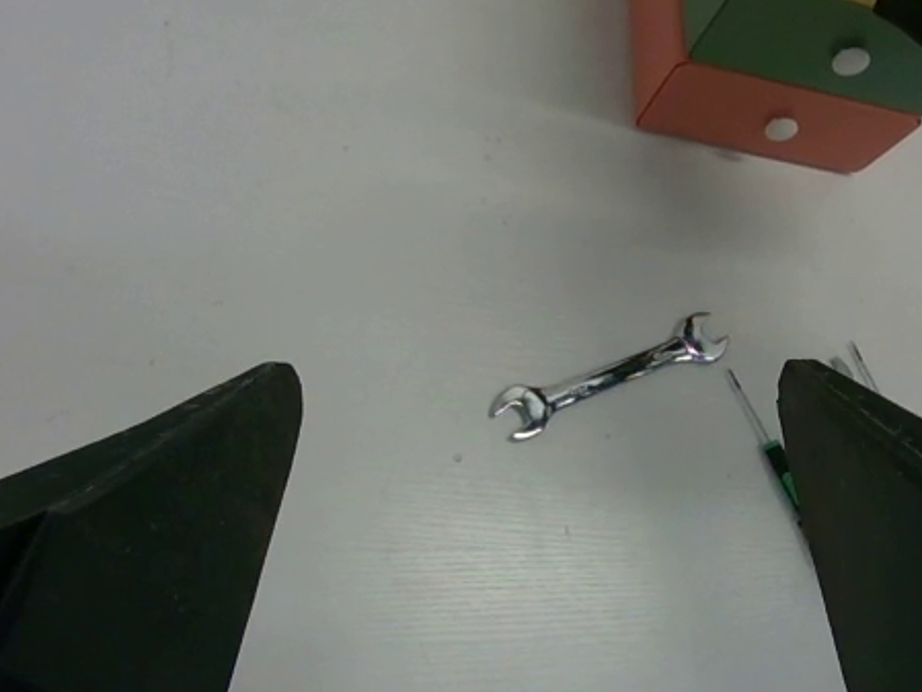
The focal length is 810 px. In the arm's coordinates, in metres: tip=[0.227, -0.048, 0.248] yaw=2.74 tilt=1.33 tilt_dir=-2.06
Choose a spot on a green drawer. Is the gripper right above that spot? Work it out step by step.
Green drawer: at (756, 25)
Going straight down, the gripper lands at: (371, 546)
Gap right in the image ≈ 0.170 m
Gap up in the image ≈ 0.269 m
Image right, in the arm's axes = (cos(yaw), sin(yaw)) = (cos(2.74), sin(2.74)) = (-0.920, 0.391)
Image up, in the arm's axes = (-sin(yaw), cos(yaw)) = (-0.391, -0.920)
Move = gap right × image right + gap up × image up = 0.170 × (-0.920, 0.391) + 0.269 × (-0.391, -0.920) = (-0.262, -0.181) m
Goal = tip + move = (0.227, -0.048) + (-0.262, -0.181) = (-0.035, -0.229) m
Distance to move = √((-0.262)² + (-0.181)²) = 0.318 m
Lined up (within 0.02 m)? 0.318 ≥ 0.02, so no
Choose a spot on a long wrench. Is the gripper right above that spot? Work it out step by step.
Long wrench: at (536, 405)
Going straight down, the gripper lands at: (371, 546)
Gap right in the image ≈ 0.080 m
Gap up in the image ≈ 0.075 m
Image right, in the arm's axes = (cos(yaw), sin(yaw)) = (cos(2.74), sin(2.74)) = (-0.920, 0.391)
Image up, in the arm's axes = (-sin(yaw), cos(yaw)) = (-0.391, -0.920)
Move = gap right × image right + gap up × image up = 0.080 × (-0.920, 0.391) + 0.075 × (-0.391, -0.920) = (-0.103, -0.038) m
Goal = tip + move = (0.227, -0.048) + (-0.103, -0.038) = (0.124, -0.086) m
Distance to move = √((-0.103)² + (-0.038)²) = 0.110 m
Lined up (within 0.02 m)? 0.110 ≥ 0.02, so no
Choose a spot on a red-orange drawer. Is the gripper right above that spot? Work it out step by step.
Red-orange drawer: at (693, 101)
Going straight down, the gripper lands at: (371, 546)
Gap right in the image ≈ 0.167 m
Gap up in the image ≈ 0.267 m
Image right, in the arm's axes = (cos(yaw), sin(yaw)) = (cos(2.74), sin(2.74)) = (-0.920, 0.391)
Image up, in the arm's axes = (-sin(yaw), cos(yaw)) = (-0.391, -0.920)
Move = gap right × image right + gap up × image up = 0.167 × (-0.920, 0.391) + 0.267 × (-0.391, -0.920) = (-0.258, -0.180) m
Goal = tip + move = (0.227, -0.048) + (-0.258, -0.180) = (-0.031, -0.228) m
Distance to move = √((-0.258)² + (-0.180)²) = 0.315 m
Lined up (within 0.02 m)? 0.315 ≥ 0.02, so no
